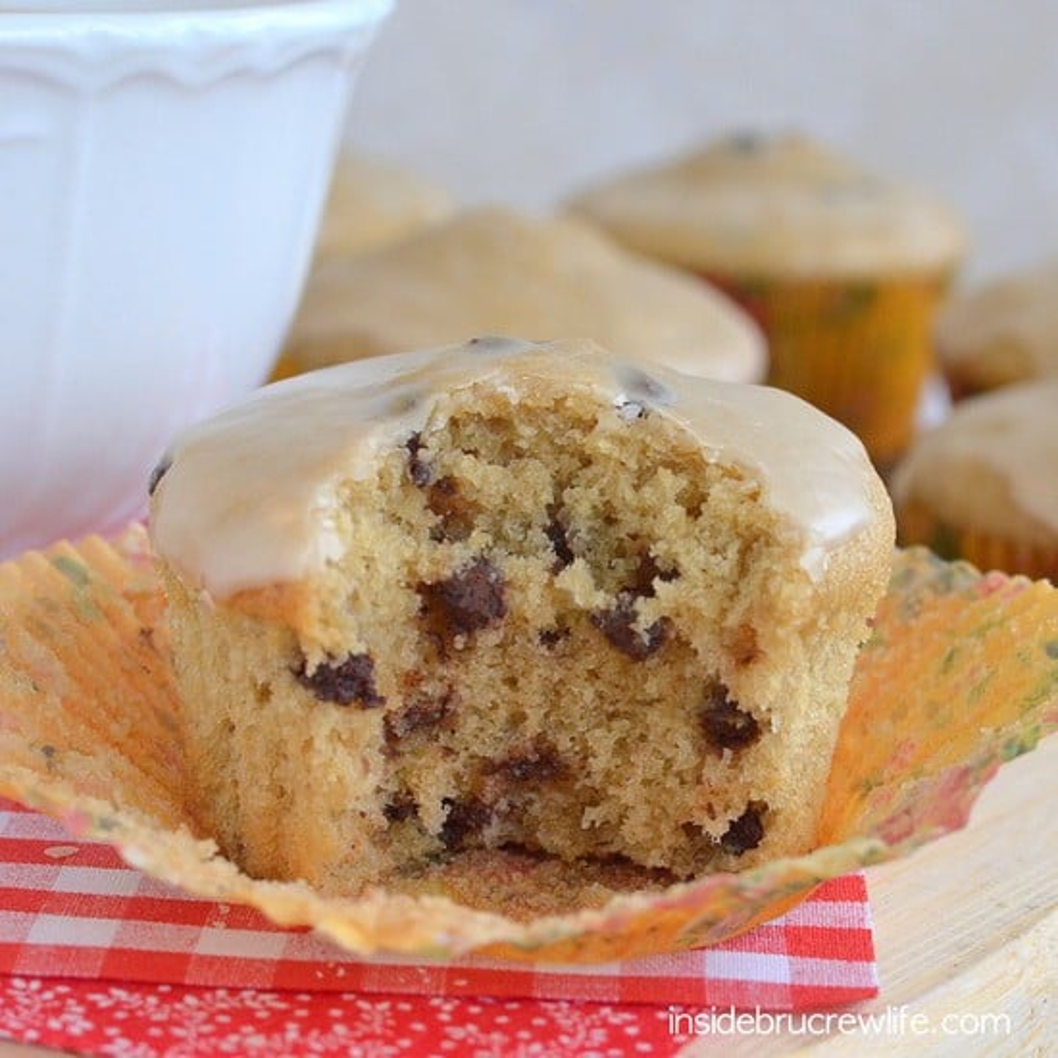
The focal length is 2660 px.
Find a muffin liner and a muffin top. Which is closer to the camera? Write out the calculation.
Muffin liner: at (849, 349), depth ≈ 52.6 cm
Muffin top: at (383, 403), depth ≈ 23.2 cm
Comparison: 23.2 < 52.6
Closer: muffin top
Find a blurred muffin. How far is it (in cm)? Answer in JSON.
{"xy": [520, 297], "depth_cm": 39.9}
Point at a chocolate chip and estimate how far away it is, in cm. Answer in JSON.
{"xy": [343, 681], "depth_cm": 22.5}
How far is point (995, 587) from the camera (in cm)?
26.2
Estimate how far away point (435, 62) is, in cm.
62.1
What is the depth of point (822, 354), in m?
0.53
